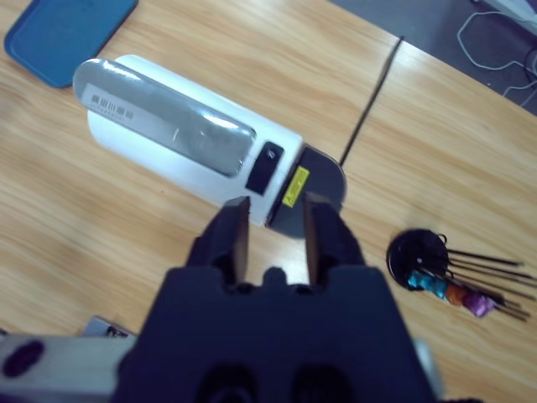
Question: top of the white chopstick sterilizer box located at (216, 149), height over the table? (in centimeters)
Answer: 22.6 centimetres

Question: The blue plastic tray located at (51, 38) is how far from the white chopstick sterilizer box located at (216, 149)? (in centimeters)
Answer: 48.7 centimetres

